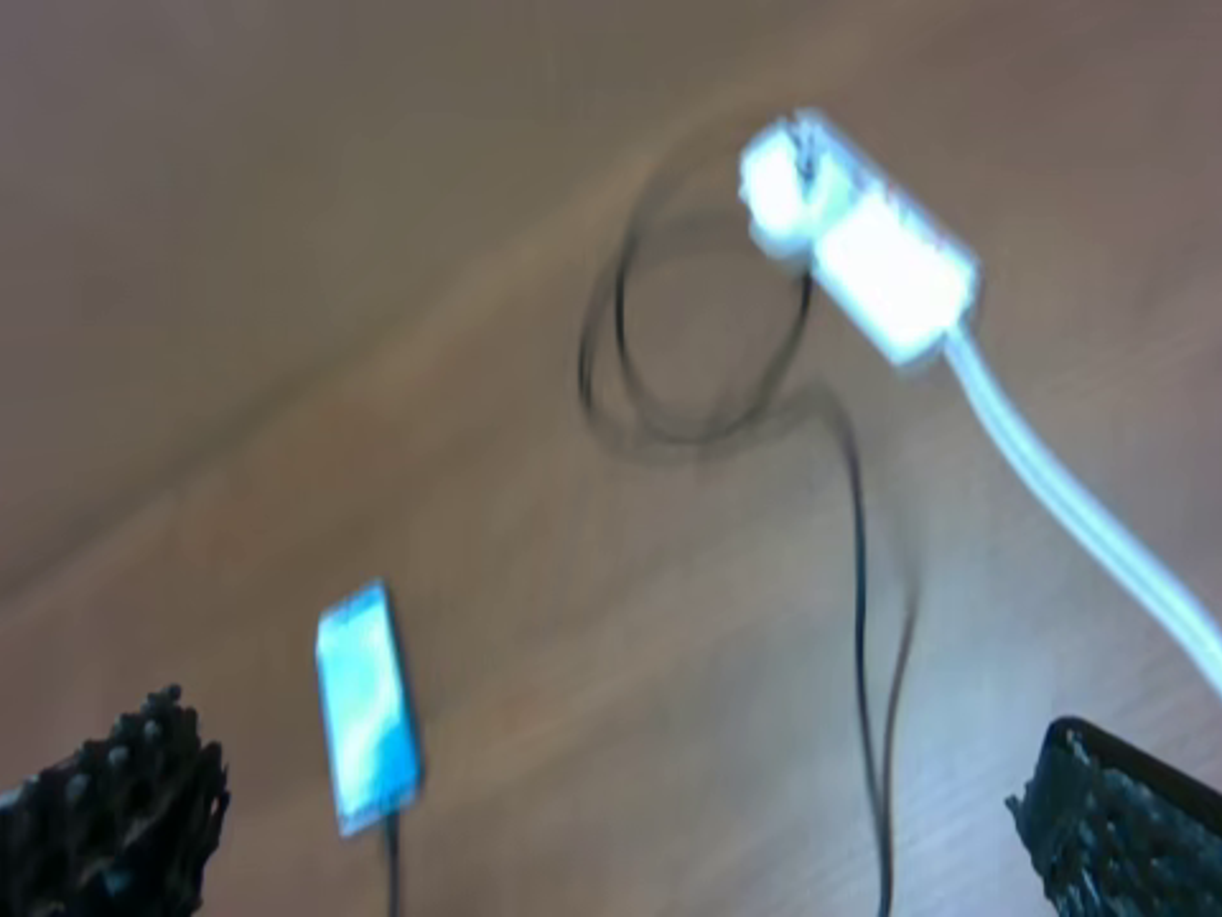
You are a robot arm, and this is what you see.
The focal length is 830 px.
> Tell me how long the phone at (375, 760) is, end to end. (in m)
About 0.168 meters.
